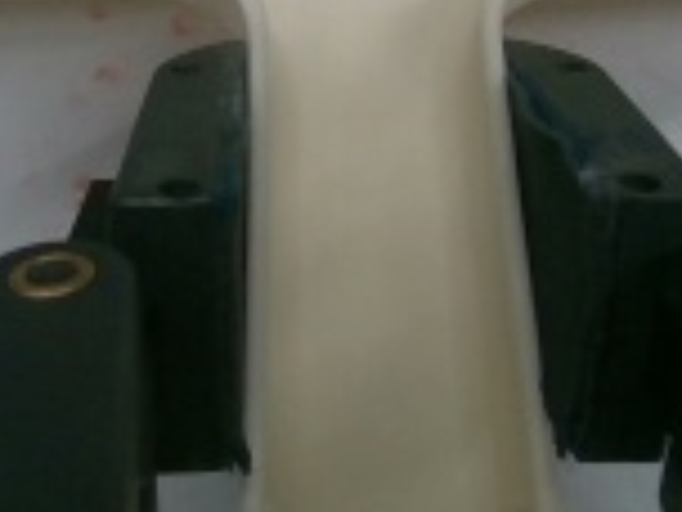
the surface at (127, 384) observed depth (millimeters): 66
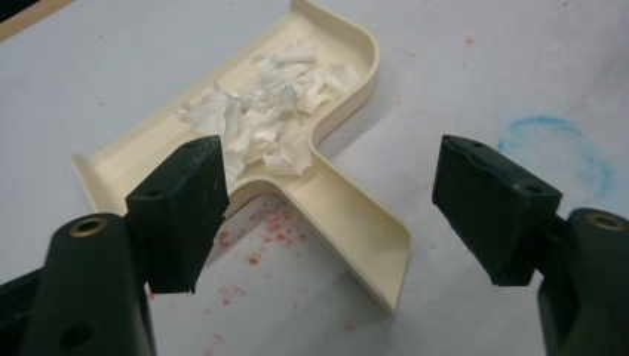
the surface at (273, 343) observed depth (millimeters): 135
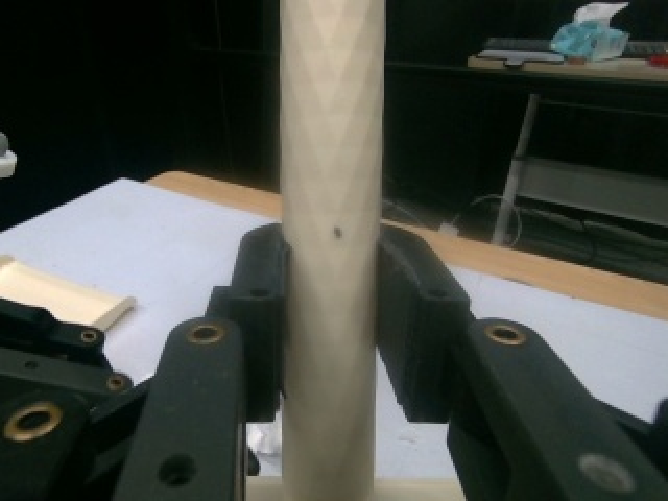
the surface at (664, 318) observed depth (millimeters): 427
